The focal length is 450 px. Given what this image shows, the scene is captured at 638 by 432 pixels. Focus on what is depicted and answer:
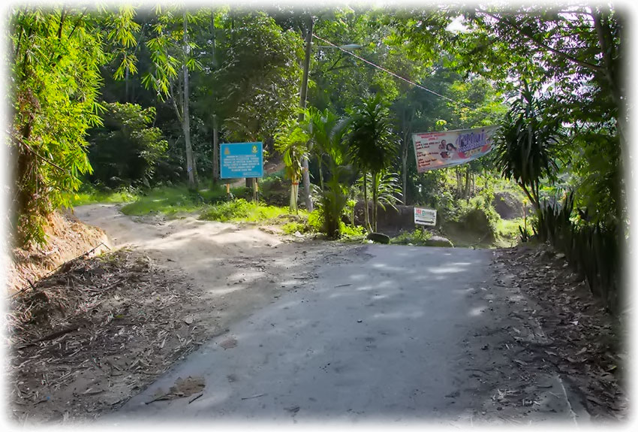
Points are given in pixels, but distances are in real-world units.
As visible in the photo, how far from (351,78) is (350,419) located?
878 inches

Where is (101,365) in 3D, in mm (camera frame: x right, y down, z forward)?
(-1886, 1296, 3941)

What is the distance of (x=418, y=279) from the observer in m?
6.30

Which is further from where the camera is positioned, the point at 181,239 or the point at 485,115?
the point at 485,115

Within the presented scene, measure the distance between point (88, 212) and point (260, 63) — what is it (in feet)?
29.6

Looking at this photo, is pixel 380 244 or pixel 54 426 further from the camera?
pixel 380 244

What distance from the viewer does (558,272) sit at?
5973mm

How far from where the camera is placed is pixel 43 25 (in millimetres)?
4988

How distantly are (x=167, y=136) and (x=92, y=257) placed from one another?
23038 millimetres

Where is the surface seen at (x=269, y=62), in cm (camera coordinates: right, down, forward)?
(-194, -604, 1791)

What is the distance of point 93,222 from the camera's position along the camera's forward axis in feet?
33.3

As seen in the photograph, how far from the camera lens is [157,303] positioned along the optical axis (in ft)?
17.5

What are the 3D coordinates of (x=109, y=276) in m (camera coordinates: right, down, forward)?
(-2.66, 0.76, 5.78)

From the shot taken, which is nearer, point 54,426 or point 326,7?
point 54,426

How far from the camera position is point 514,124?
10016mm

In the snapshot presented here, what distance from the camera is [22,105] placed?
4926 mm

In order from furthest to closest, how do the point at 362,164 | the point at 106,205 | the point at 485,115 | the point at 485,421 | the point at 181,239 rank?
the point at 485,115 > the point at 106,205 > the point at 362,164 > the point at 181,239 > the point at 485,421

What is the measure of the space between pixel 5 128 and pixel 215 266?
3.42 meters

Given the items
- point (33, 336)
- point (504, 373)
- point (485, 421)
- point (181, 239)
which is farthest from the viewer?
point (181, 239)

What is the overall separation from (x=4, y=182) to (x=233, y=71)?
48.3 feet

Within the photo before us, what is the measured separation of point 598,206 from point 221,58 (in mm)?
17016

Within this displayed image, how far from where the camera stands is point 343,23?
1772 cm

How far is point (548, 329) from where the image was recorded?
4273 millimetres
